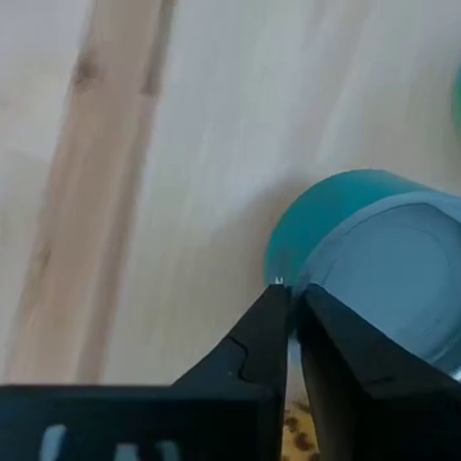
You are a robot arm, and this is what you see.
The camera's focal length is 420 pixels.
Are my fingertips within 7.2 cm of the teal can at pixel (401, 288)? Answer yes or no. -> Yes
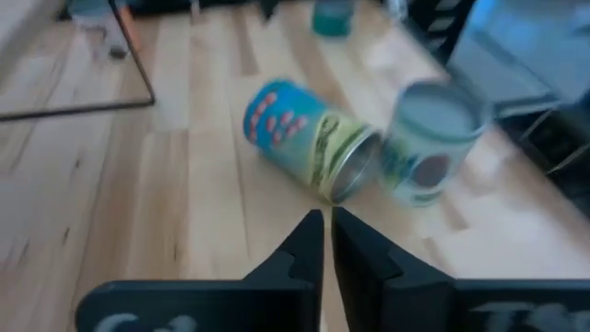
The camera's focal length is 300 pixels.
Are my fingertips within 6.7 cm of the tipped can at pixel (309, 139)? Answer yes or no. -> No
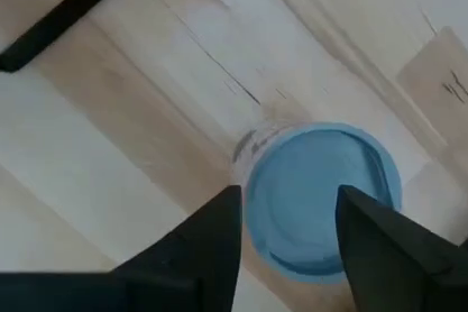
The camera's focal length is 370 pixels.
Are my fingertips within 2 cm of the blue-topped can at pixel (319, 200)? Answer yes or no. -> No
